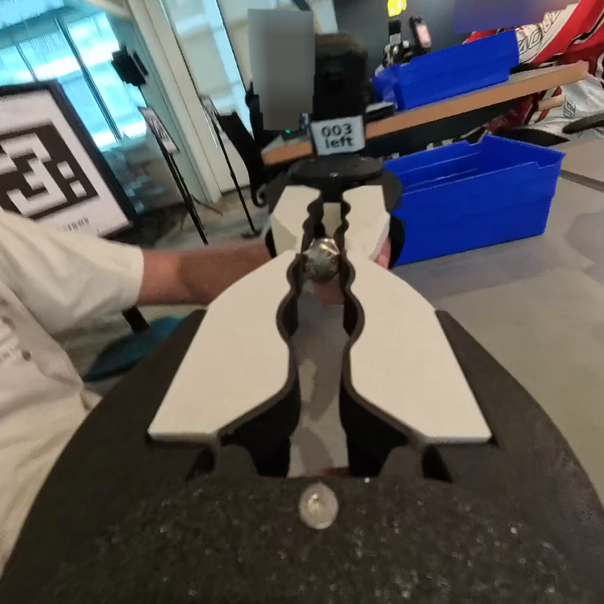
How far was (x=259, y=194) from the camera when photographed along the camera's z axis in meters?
2.256

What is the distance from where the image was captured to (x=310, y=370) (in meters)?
0.328

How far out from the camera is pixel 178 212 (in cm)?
453.0

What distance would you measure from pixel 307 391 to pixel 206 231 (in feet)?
12.063

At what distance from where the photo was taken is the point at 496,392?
70mm

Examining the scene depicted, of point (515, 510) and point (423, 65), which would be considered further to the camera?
point (423, 65)

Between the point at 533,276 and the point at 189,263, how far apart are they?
17.54 inches

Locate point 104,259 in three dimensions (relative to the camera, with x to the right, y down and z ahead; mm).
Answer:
(-267, -62, 459)

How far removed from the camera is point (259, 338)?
86mm

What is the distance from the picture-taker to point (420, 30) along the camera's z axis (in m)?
0.952

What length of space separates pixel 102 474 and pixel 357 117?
0.825ft

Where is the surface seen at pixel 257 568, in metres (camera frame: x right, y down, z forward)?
(-0.006, 0.035, 0.046)

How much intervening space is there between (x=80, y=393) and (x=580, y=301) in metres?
0.616

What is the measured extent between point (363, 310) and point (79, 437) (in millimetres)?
70

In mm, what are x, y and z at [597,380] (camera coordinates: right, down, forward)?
(217, 57, 232)

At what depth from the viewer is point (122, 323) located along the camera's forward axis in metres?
2.137

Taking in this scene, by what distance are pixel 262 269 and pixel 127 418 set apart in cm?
5.9

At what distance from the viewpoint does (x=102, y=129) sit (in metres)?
4.463

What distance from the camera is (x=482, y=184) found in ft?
1.199
